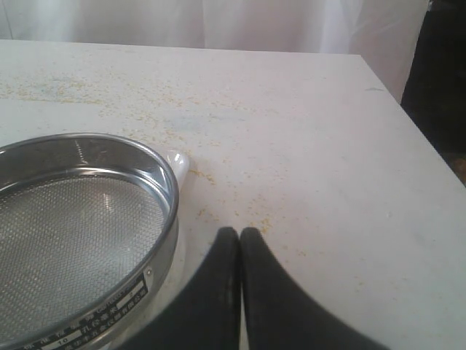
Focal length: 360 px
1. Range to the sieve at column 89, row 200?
34.4 centimeters.
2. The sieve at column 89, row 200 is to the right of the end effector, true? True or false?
False.
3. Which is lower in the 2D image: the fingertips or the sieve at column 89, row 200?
The fingertips.
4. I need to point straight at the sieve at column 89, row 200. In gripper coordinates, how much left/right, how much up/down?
13.5 centimeters to the left / 8.3 centimeters down.
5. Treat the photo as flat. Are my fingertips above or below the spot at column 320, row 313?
Above.
